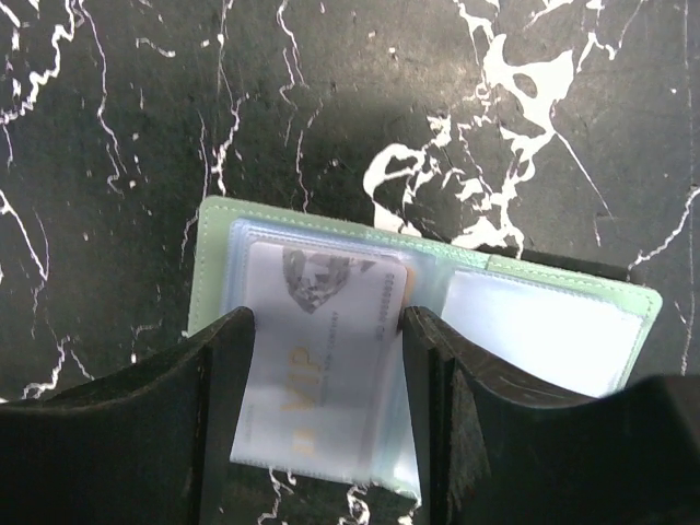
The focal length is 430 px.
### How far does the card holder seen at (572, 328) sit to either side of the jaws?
From here, 8.6 cm right.

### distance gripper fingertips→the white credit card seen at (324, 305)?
0.3 cm, roughly.

